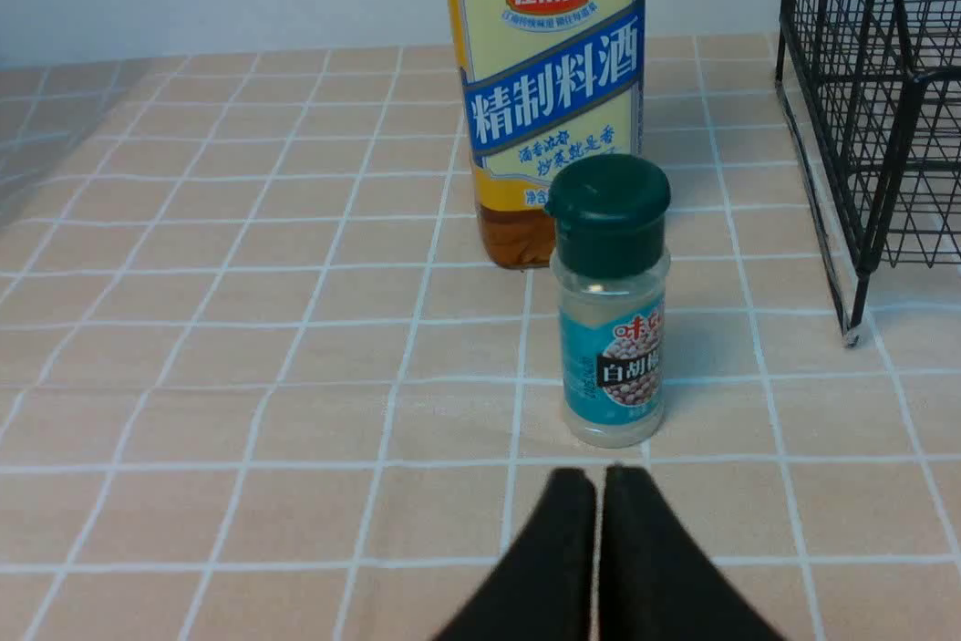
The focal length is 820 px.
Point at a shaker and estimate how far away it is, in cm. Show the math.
Pixel: (614, 303)
Endpoints: (559, 300), (663, 301)
Apparent span = sqrt((663 - 559)^2 + (301 - 300)^2) = 104 px
Actual span: about 3.3 cm
Depth = focal length * actual span / apparent span = 820 * 3.3 / 104 = 26.0 cm
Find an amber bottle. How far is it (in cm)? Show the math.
Pixel: (550, 112)
Endpoints: (467, 127), (642, 127)
Apparent span = 642 - 467 = 175 px
Actual span: about 7.4 cm
Depth = focal length * actual span / apparent span = 820 * 7.4 / 175 = 34.7 cm
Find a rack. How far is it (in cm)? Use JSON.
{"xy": [960, 139], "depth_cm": 45.1}
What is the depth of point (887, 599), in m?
0.256
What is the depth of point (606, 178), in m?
0.246
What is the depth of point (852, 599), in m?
0.256
